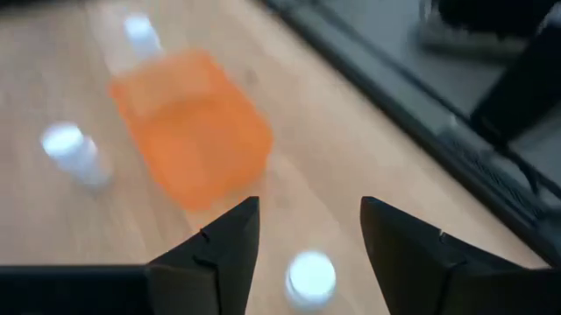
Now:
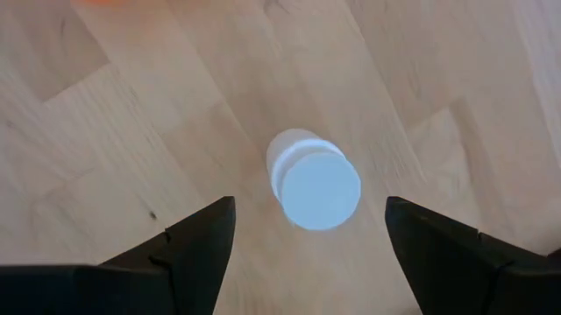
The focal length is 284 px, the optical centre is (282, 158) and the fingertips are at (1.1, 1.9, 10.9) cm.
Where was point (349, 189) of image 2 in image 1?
[327, 274]
